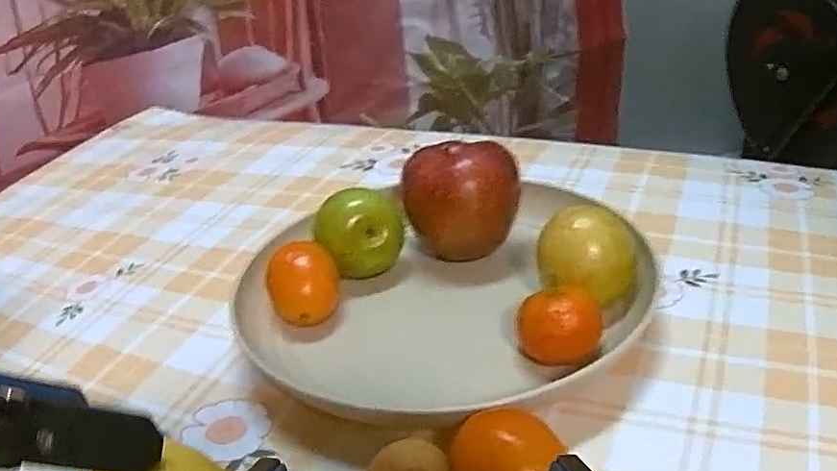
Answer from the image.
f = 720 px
Reading the photo left to right like a line of English text, do you come to the yellow fruit @ (587, 249) after or before the photo's centre?

After.

If the image is rotated 180 degrees, which side of the yellow fruit @ (587, 249) does the red apple @ (459, 188) end up on: left or right?

Right.

